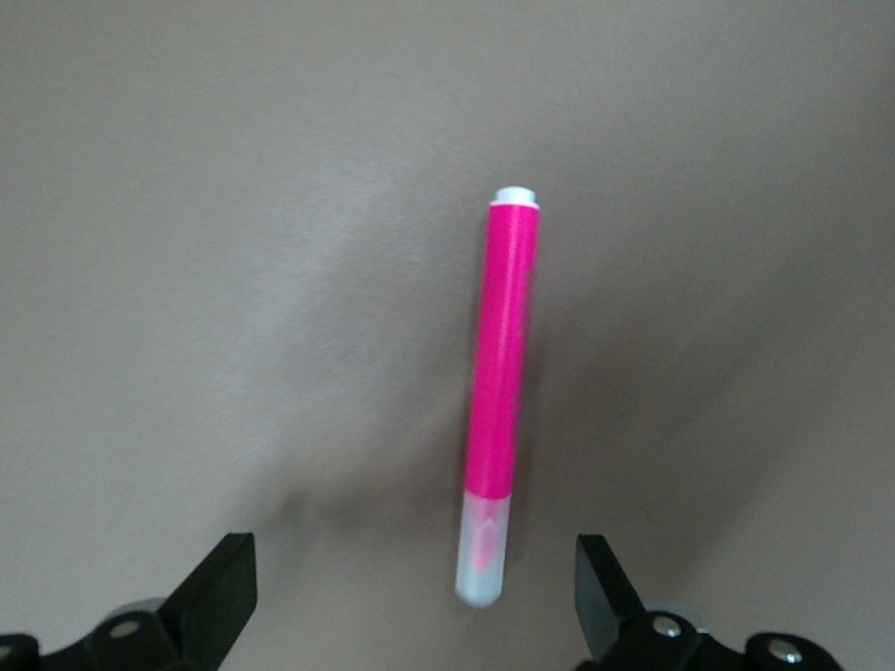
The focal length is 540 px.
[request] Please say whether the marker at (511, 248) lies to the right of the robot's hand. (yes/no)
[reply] yes
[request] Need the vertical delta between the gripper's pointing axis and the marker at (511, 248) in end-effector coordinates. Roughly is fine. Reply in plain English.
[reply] Moving 9 cm up aligns it.
